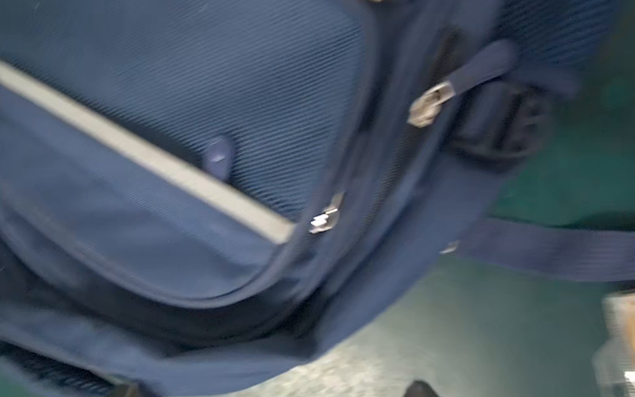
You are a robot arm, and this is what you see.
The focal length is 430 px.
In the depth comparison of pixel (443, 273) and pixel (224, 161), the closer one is pixel (224, 161).
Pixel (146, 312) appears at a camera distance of 222 millimetres.
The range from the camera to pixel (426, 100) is 189 millimetres.
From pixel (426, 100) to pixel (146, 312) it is 168 millimetres.
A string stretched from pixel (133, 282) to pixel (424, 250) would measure 139 millimetres.
